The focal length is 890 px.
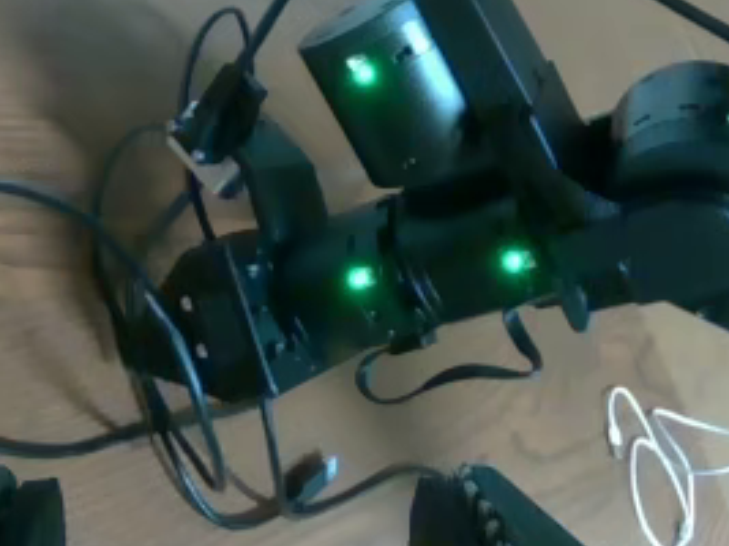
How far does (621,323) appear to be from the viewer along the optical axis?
101.0cm

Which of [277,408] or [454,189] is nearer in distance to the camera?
[454,189]

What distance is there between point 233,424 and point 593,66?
736 millimetres

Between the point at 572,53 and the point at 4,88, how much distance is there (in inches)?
30.78

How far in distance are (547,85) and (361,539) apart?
1.055 ft

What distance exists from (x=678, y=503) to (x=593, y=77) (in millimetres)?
469

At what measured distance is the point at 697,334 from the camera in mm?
1049

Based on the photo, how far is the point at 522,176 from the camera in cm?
29.3

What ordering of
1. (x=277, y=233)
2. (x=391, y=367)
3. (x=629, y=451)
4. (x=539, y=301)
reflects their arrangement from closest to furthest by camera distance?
(x=539, y=301) → (x=277, y=233) → (x=391, y=367) → (x=629, y=451)

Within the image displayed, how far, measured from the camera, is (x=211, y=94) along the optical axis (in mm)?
372

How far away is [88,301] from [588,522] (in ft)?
1.67

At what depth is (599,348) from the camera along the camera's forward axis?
3.070 feet

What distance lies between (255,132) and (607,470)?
58.4cm

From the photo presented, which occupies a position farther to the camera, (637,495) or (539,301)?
(637,495)

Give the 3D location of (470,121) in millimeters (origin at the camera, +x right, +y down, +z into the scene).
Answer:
(34, -50, 296)

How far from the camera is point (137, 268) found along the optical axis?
1.418ft

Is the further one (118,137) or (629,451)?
(629,451)

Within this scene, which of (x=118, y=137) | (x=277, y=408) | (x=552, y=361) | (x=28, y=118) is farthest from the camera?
(x=552, y=361)

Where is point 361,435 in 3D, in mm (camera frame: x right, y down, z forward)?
(-4, 101, 570)

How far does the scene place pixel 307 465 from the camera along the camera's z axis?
518 millimetres

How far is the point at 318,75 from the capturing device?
0.29m

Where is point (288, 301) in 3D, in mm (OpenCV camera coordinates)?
(-31, 11, 353)

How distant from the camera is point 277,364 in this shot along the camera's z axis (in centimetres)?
35.1
